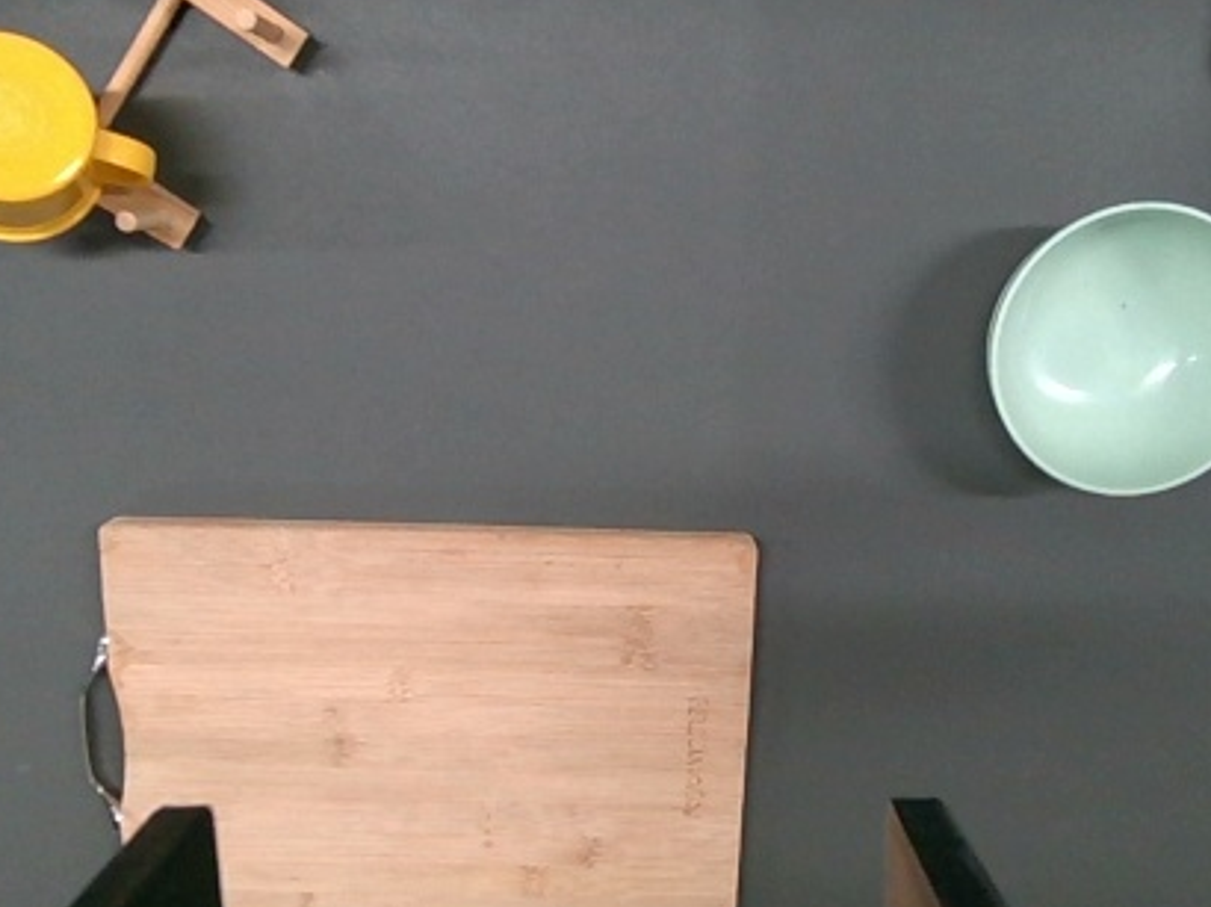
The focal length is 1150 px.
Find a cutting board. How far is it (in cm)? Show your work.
Pixel: (453, 734)
Edge pixels: (126, 729), (746, 746)
Size in pixels = √((746 - 126)² + (746 - 729)²) = 620 px
Actual size ≈ 32.5 cm
Depth = focal length · actual size / size in pixels = 1150 · 32.5 / 620 = 60.3 cm
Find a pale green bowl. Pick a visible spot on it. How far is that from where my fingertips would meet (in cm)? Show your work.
Where the fingertips would meet: pixel (557, 876), depth ≈ 16.4 cm
Pale green bowl: pixel (1135, 335), depth ≈ 56.0 cm
Ahead = object depth - fingertip depth = 56.0 - 16.4 = 39.6 cm
Right of the fingertips ≈ 25.9 cm
Down from the fingertips ≈ -11.5 cm
Straight-line distance = √(ahead² + right² + down²) = √(39.6² + 25.9² + (-11.5)²) = 48.7 cm
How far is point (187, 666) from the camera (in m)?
0.588
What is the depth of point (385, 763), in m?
0.601
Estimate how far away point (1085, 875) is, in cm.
63.5
